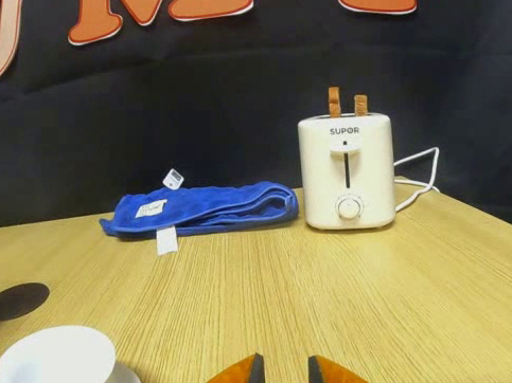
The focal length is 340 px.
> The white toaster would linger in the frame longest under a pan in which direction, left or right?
right
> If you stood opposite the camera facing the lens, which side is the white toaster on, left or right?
left
